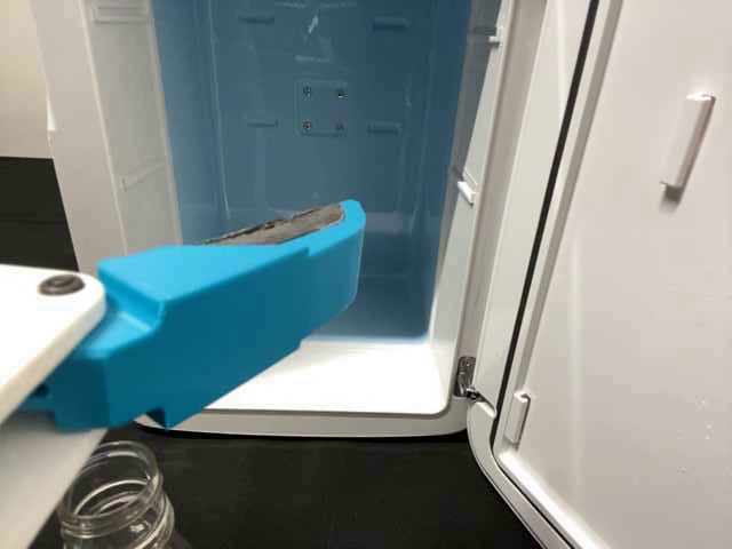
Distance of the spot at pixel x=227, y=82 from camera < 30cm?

nope

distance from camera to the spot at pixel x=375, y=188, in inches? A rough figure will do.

Close to 19in.

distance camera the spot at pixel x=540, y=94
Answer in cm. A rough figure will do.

The depth is 26cm.

